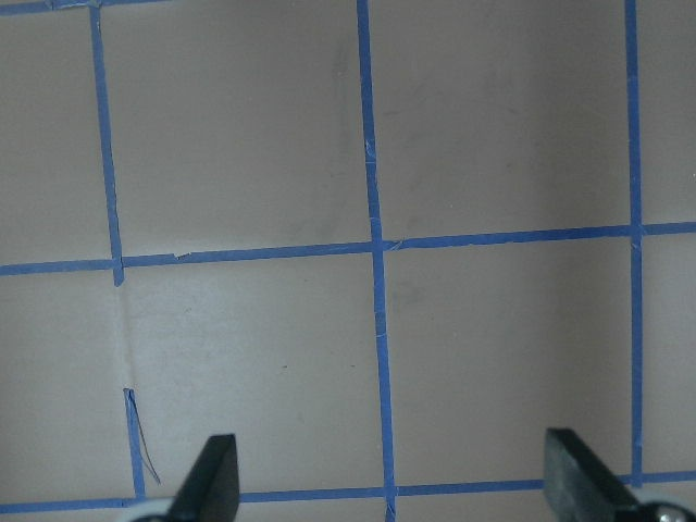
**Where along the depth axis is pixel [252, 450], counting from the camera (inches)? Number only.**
19.3

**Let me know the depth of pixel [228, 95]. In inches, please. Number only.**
18.1

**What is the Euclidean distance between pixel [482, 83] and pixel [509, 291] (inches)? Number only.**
7.5

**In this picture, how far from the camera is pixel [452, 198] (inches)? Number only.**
18.2

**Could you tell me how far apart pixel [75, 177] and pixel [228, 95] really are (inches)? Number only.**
6.4

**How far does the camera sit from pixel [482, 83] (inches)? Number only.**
17.8

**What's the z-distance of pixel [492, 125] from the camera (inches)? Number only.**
18.0

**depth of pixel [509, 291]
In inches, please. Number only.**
18.5

